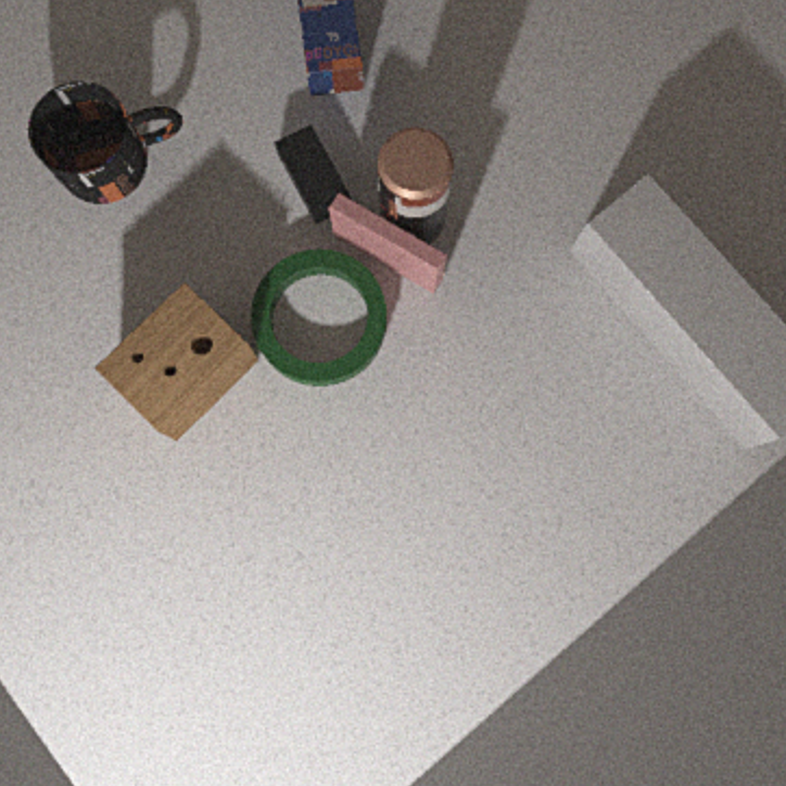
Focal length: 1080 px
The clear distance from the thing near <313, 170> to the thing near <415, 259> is 8 mm.
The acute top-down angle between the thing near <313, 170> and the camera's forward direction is 28°.
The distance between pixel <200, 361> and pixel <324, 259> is 134 mm.
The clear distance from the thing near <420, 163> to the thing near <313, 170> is 24 mm.
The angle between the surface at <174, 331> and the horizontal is 0°.
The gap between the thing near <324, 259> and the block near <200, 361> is 5 mm.
